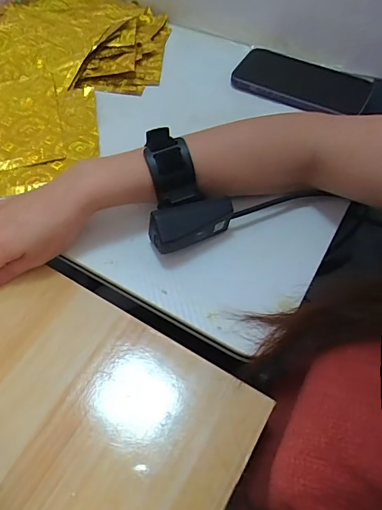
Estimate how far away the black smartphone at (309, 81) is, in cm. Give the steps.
Edge pixels: (237, 66), (365, 104)
True size parallel to the image plane ≈ 15.2 cm
Size in the image = √((365 - 237)² + (104 - 66)²) = 134 px
Focal length ≈ 410 px
Distance from the camera = focal length × true size / size in the image = 410 × 15.2 / 134 = 46.5 cm
